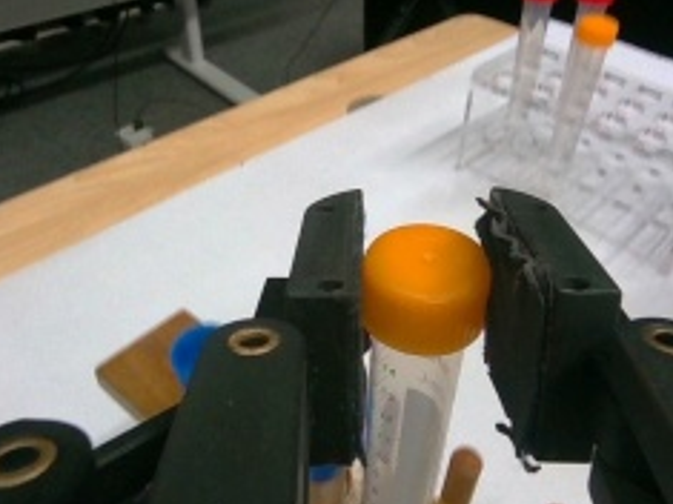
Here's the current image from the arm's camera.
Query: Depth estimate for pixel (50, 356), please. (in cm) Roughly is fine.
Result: It's about 31 cm away.
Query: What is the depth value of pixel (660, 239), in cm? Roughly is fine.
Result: Maybe 37 cm.
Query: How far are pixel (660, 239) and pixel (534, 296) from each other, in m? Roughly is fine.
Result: Looks like 0.34 m.
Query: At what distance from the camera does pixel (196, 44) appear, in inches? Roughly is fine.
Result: Depth: 72 in.
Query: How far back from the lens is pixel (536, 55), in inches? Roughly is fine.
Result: Looks like 15 in.
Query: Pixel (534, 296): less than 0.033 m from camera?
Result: No.
